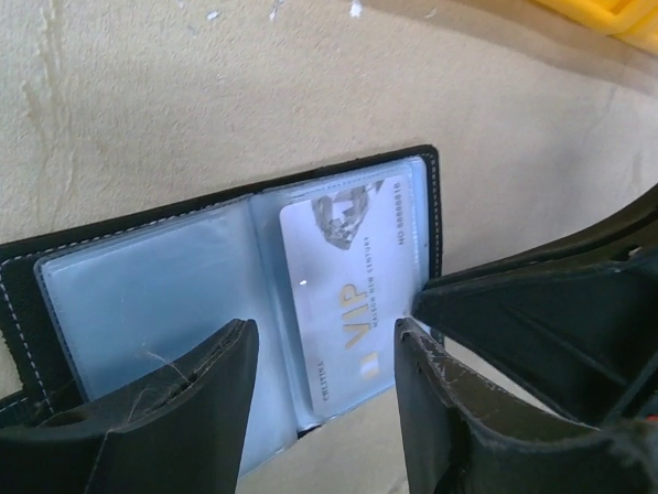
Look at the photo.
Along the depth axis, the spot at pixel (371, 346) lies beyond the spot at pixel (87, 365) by 0.053 m.
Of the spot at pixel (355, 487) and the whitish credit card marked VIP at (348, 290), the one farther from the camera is the spot at pixel (355, 487).
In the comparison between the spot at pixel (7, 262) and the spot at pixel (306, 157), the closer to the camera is the spot at pixel (7, 262).
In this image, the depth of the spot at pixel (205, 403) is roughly 0.091 m.
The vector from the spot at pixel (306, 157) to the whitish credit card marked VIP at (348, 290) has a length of 0.052 m.
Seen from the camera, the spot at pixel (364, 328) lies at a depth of 0.188 m.
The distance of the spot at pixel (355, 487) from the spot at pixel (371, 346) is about 0.078 m.
